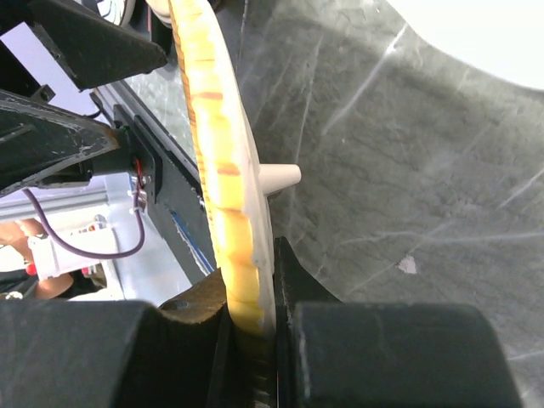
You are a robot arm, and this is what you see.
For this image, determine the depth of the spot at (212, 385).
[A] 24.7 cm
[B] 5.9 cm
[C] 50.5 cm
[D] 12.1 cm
B
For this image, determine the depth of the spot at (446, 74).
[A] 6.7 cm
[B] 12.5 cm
B
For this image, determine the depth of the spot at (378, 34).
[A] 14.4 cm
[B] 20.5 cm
A
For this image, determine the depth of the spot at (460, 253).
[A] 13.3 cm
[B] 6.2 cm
A
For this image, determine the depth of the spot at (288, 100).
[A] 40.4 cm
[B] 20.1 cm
B
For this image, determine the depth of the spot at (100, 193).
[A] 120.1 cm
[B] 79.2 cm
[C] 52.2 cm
B
